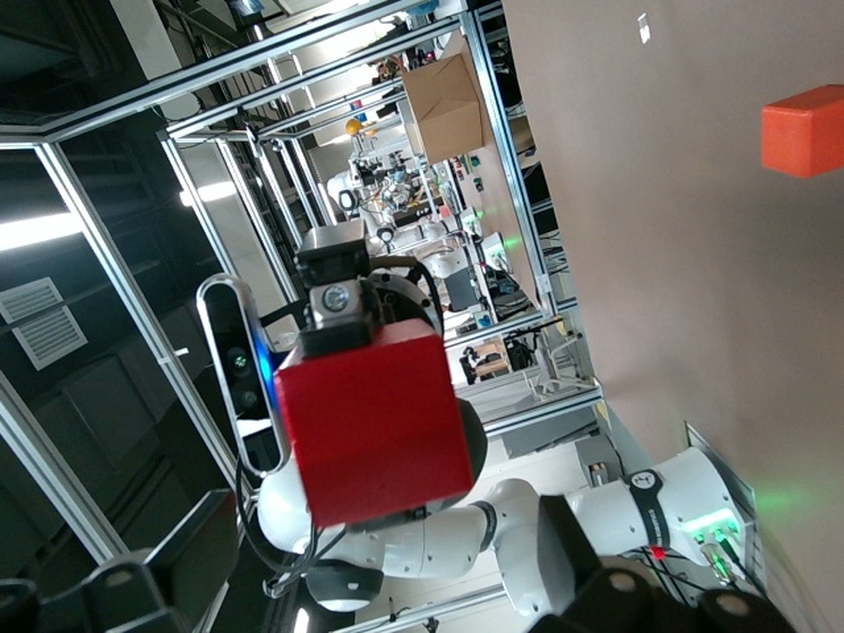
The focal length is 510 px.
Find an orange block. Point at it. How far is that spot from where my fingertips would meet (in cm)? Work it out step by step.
Where the fingertips would meet: at (391, 504), depth ≈ 16.4 cm
Orange block: at (805, 124), depth ≈ 36.2 cm
Forward = object depth - fingertip depth = 36.2 - 16.4 = 19.8 cm
Right of the fingertips ≈ 28.3 cm
Down from the fingertips ≈ -19.9 cm
Distance = √(forward² + right² + down²) = √(19.8² + 28.3² + (-19.9)²) = 39.9 cm
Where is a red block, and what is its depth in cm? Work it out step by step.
Position in the image: (373, 422)
Edge pixels: (354, 349), (398, 511)
Apparent size = √((398 - 354)² + (511 - 349)²) = 168 px
Actual size ≈ 5.3 cm
Distance from the camera = focal length × actual size / apparent size = 510 × 5.3 / 168 = 16.1 cm
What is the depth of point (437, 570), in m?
0.82
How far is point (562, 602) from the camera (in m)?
0.12
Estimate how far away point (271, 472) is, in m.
0.32
